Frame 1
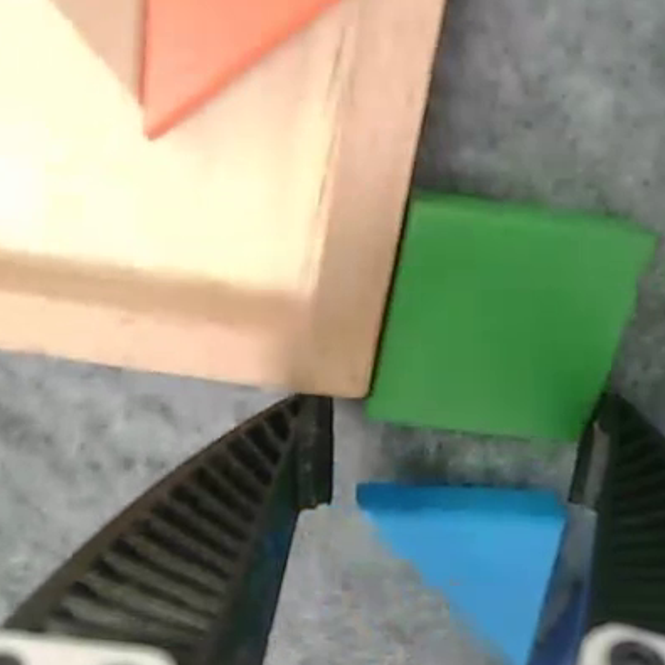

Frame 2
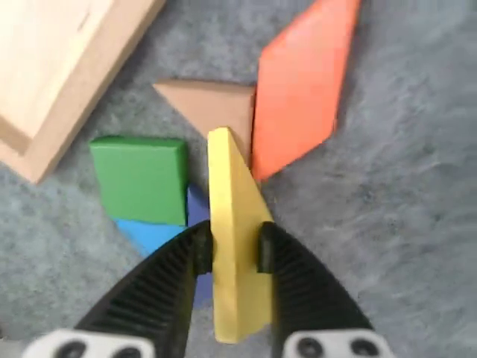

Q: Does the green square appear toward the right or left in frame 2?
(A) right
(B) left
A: B
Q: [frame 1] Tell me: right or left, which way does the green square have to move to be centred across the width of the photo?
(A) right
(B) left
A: B
